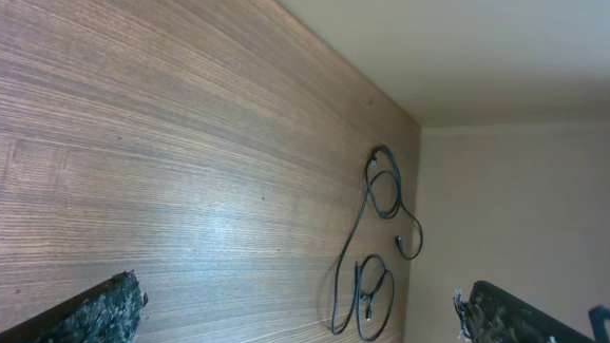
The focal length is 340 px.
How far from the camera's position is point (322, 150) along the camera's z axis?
0.628m

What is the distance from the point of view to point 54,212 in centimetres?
29.9

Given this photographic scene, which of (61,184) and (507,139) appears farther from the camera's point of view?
(507,139)

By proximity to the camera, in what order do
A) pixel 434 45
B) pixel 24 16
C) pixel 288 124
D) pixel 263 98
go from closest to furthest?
1. pixel 24 16
2. pixel 263 98
3. pixel 288 124
4. pixel 434 45

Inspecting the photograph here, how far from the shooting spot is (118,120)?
34.1 centimetres

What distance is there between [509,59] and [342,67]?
0.997 ft

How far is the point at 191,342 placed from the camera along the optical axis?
0.413 metres

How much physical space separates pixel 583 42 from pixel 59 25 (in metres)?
0.706

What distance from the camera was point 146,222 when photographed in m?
0.366

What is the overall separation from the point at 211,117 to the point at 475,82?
56.9cm

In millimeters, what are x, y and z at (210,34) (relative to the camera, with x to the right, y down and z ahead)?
(-118, -171, 427)

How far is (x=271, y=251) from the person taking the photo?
52.3 cm

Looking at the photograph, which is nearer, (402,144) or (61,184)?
(61,184)

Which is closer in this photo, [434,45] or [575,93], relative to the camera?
[434,45]

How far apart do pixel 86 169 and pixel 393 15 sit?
467mm

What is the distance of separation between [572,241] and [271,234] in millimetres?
746

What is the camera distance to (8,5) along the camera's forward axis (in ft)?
0.897

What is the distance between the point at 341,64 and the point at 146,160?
43.8 cm

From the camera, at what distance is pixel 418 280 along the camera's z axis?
0.984m

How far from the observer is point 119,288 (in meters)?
0.085

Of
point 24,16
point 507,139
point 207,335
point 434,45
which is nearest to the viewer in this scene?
point 24,16

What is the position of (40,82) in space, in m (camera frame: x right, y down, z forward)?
(-0.224, -0.075, 0.290)

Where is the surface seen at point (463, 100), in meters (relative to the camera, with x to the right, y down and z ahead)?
(0.382, -0.170, 0.816)
